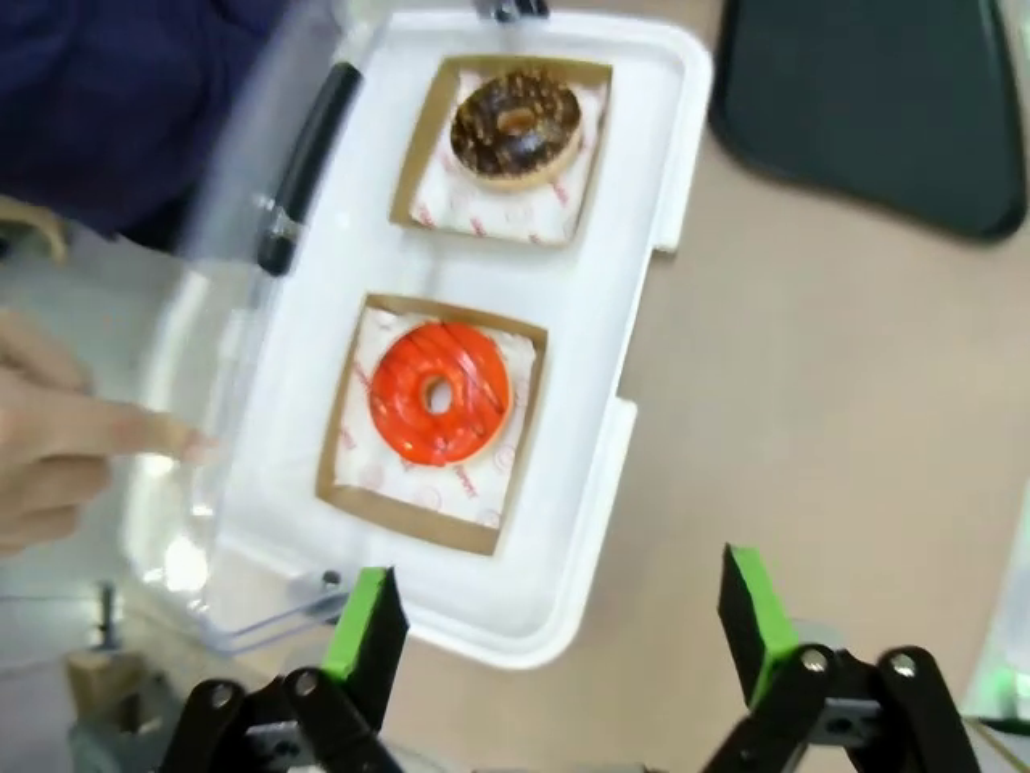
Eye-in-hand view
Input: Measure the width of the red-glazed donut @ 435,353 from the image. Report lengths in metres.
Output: about 0.092 m
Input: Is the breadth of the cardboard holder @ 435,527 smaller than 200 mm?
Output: yep
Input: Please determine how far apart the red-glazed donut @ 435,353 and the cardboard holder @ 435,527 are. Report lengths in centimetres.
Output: about 11.1 cm
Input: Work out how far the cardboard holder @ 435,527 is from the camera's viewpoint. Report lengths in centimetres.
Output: about 36.7 cm
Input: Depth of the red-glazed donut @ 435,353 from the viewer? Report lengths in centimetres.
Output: about 35.4 cm
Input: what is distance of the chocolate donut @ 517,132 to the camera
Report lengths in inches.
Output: about 14.5 in
